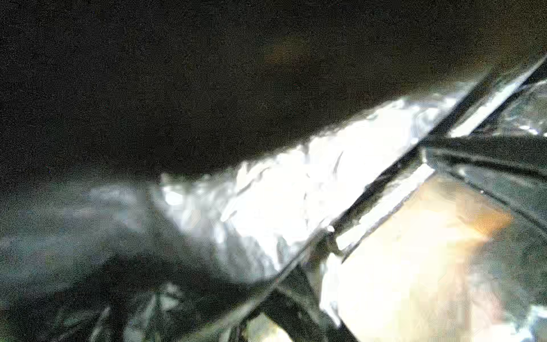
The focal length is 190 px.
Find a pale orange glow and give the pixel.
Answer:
(429, 251)

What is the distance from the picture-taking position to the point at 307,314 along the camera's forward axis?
0.089 metres

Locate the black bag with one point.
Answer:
(295,192)

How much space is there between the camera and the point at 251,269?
3.85 inches

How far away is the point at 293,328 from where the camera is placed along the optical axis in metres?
0.059

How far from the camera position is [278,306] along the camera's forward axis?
0.084m

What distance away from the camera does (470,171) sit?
81 mm

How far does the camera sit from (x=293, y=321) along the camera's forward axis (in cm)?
6.1
